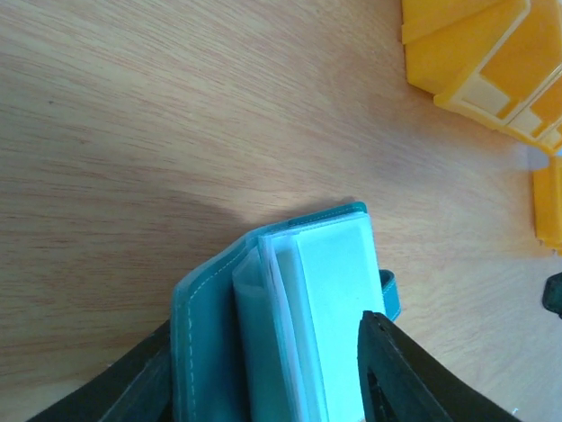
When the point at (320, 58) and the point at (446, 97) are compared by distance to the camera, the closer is the point at (320, 58).
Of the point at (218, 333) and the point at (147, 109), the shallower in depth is the point at (218, 333).
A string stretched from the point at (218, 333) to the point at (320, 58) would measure 15.3 cm.
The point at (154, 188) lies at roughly 11.9 cm from the camera.
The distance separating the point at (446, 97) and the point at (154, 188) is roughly 19.9 cm.
